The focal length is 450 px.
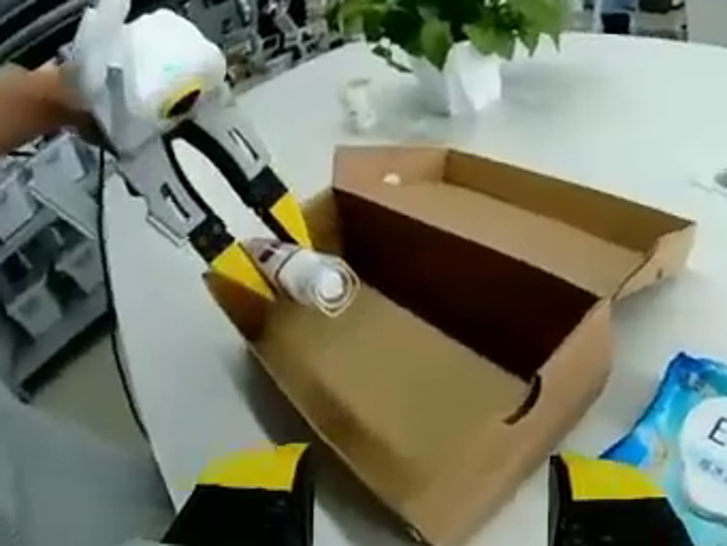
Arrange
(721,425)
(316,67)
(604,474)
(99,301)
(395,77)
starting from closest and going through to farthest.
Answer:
(604,474) < (721,425) < (395,77) < (316,67) < (99,301)

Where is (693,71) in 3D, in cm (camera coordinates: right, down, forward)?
(59.2, -36.6, 59.7)

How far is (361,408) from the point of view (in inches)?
12.94

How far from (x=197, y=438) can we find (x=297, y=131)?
72.4 centimetres

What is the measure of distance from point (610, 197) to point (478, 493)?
0.912 ft

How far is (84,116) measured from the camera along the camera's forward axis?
242 mm

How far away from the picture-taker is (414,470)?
27.4cm

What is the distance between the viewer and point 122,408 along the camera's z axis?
1.705 metres

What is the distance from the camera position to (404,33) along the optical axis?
2.008 feet

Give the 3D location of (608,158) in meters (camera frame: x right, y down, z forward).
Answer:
(0.291, -0.135, 0.470)

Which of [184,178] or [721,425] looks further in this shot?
[184,178]

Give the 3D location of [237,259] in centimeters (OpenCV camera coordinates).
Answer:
(-7.8, -0.8, 27.1)

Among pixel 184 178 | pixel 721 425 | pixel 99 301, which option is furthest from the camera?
pixel 99 301

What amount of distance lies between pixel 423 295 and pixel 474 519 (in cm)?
20.5

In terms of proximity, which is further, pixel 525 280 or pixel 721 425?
pixel 525 280

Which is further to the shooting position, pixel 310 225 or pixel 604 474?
pixel 310 225

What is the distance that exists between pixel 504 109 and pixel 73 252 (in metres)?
2.361

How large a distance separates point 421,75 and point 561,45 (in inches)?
18.30

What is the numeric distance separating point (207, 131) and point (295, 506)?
236mm

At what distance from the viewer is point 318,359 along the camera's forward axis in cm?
38.3

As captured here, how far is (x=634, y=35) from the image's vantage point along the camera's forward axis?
2975mm

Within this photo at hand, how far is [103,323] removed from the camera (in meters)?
2.290

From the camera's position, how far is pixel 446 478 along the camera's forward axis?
176mm
